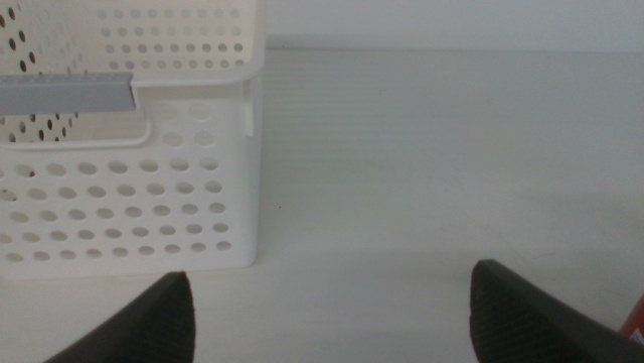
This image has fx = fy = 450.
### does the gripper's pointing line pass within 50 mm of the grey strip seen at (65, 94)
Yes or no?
no

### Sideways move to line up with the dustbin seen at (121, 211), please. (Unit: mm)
Around 118 mm to the left.

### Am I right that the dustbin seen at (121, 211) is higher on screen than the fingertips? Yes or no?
Yes.

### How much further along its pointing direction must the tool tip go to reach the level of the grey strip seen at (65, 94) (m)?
0.099 m or so.

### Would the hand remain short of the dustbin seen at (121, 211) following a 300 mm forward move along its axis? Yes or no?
no

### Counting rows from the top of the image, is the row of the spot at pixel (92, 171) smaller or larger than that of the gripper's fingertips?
The row number is smaller for the spot at pixel (92, 171).

